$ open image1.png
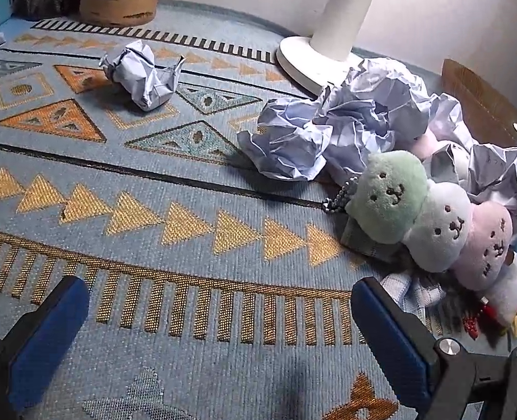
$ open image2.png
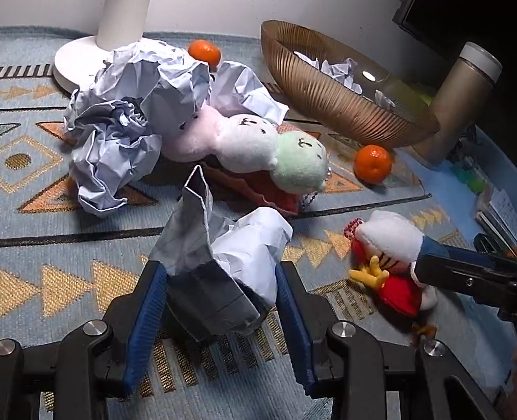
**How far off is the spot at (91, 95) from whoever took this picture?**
16.6cm

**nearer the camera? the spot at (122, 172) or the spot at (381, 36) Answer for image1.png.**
The spot at (122, 172)

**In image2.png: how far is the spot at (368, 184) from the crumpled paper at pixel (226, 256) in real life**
24.2cm

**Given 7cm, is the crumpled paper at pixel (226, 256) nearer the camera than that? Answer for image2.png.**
No

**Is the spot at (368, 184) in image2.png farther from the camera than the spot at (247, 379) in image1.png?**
Yes

